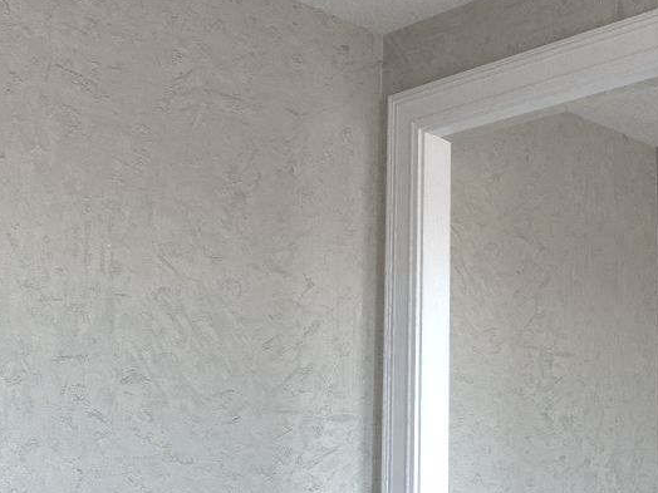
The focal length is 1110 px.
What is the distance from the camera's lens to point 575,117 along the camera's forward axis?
6271mm

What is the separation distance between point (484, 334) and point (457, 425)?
19.7 inches

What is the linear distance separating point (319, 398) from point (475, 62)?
1595 mm

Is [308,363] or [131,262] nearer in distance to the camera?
[131,262]

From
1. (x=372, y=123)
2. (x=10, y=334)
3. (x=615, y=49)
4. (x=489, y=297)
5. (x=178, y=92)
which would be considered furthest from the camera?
(x=489, y=297)

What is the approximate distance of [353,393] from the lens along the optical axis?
192 inches

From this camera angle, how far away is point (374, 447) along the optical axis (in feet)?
16.1

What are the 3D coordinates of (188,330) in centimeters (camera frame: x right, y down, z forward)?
(-53, 33, 438)

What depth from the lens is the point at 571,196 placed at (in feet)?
20.2

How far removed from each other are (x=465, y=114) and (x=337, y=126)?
60cm

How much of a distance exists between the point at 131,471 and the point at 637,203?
3.71 m

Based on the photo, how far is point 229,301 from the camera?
452 centimetres

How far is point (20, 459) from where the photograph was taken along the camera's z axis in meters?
3.87

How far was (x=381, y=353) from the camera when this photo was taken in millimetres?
4980

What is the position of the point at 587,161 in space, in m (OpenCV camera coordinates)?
(1.48, -0.49, 6.29)

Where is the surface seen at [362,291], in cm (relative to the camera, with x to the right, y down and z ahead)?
(15, 20, 499)

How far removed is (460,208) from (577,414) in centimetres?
136

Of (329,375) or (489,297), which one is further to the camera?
(489,297)

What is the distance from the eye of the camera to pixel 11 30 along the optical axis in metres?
4.09

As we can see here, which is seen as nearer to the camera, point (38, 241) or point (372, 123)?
point (38, 241)

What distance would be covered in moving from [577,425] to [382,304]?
5.15 feet

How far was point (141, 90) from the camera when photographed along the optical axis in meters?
4.40

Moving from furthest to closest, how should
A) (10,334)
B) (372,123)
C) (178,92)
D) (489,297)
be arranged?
(489,297)
(372,123)
(178,92)
(10,334)
